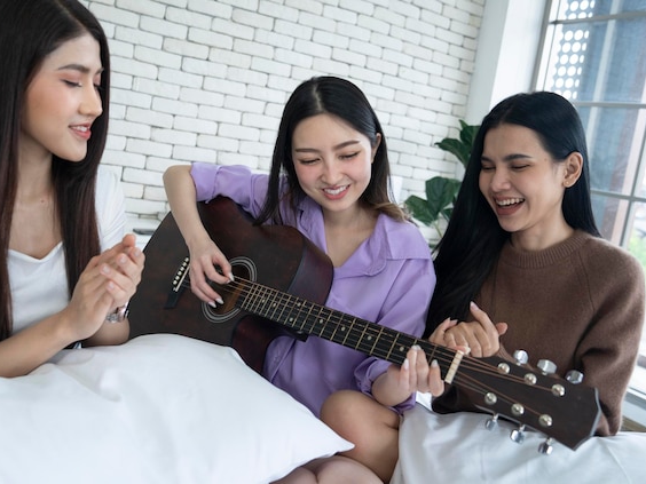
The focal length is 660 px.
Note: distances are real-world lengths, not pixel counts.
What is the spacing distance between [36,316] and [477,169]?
3.58 ft

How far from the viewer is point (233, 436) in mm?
1051

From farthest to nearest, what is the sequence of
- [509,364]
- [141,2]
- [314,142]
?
[141,2]
[314,142]
[509,364]

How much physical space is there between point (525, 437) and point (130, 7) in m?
2.73

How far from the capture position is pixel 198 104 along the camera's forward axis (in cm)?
341

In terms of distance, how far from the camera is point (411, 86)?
13.5 ft

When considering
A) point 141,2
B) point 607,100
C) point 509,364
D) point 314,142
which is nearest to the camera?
point 509,364

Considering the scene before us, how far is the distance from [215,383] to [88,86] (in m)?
0.62

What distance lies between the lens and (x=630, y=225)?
142 inches

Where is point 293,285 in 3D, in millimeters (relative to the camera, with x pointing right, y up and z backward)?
(-71, -105, -1595)

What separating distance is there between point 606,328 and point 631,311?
67mm

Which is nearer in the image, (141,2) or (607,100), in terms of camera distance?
(141,2)

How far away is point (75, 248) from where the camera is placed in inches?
53.2

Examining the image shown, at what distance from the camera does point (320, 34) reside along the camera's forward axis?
370 centimetres

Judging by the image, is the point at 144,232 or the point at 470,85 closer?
the point at 144,232

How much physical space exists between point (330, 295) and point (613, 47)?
114 inches

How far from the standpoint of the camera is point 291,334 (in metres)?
1.58

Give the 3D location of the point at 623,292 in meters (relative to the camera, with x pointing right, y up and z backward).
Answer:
(0.66, -0.11, -1.44)

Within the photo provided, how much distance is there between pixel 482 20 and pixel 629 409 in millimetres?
2538

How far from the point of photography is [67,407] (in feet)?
3.17

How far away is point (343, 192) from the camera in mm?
1660

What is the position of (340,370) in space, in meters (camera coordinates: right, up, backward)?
(0.04, -0.32, -1.64)

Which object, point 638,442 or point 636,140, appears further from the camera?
point 636,140
